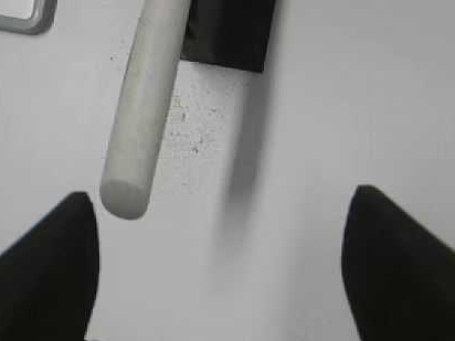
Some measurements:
- Tell me the horizontal and vertical moves to align the end effector with the handle. Use cm.
- 2.5 centimetres left; 0.2 centimetres up
- would 20 centimetres of forward travel leave the gripper short of the handle
(Y/N)
- N
